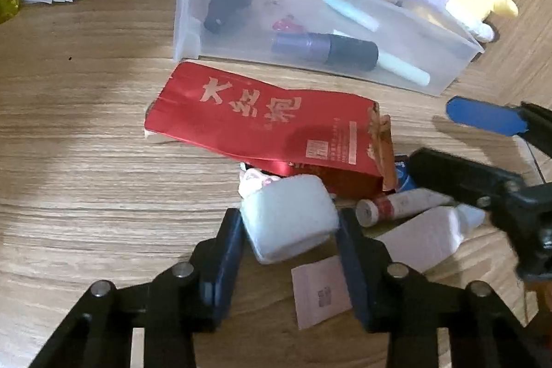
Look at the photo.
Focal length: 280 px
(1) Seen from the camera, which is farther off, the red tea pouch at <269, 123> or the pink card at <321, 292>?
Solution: The red tea pouch.
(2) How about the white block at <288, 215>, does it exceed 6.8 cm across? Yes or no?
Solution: No.
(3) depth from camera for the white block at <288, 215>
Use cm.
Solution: About 10.4 cm.
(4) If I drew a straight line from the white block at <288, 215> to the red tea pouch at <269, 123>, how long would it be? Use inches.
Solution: About 2.4 in.
